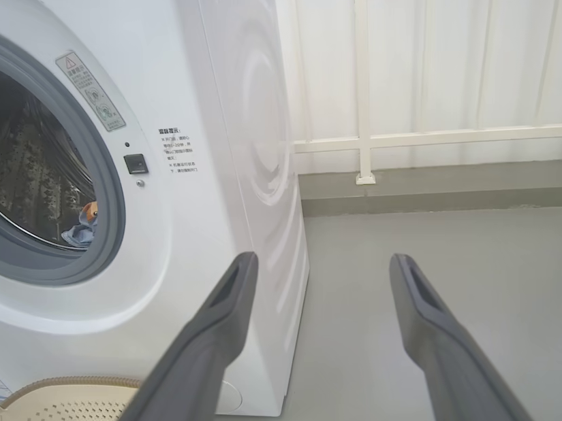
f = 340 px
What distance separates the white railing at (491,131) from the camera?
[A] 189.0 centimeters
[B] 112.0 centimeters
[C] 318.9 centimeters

B

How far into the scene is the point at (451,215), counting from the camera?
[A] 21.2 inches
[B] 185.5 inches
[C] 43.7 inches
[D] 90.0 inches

C

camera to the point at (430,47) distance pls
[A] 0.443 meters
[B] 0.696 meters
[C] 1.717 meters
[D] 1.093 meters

D

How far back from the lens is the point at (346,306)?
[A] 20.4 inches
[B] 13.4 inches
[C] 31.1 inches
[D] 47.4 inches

C

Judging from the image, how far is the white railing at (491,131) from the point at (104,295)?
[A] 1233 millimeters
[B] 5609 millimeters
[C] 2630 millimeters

A

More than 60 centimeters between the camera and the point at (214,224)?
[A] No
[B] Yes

A

